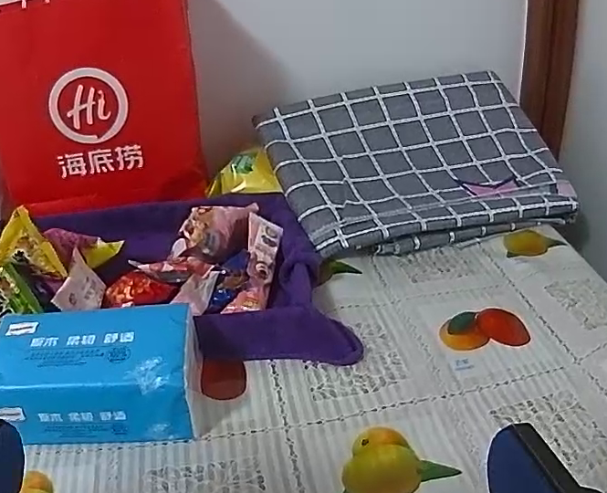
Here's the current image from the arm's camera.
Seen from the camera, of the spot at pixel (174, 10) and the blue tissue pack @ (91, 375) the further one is the spot at pixel (174, 10).
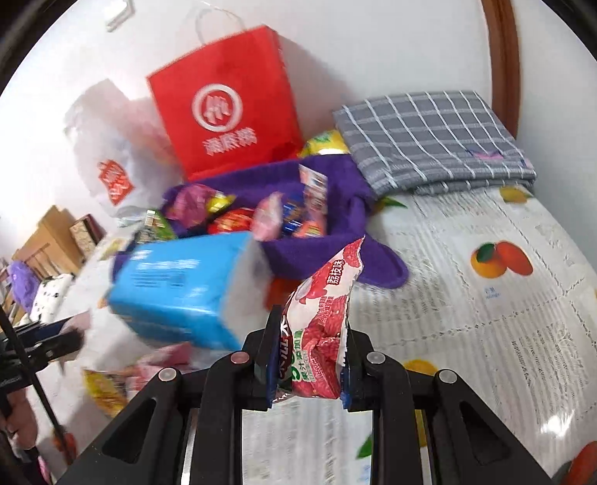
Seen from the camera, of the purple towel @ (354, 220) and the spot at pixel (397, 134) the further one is the spot at pixel (397, 134).
